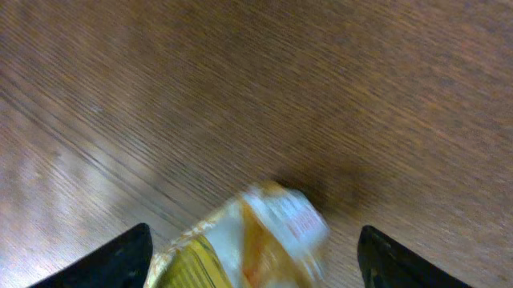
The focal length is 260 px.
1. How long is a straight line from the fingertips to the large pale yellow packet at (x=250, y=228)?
1.4 centimetres
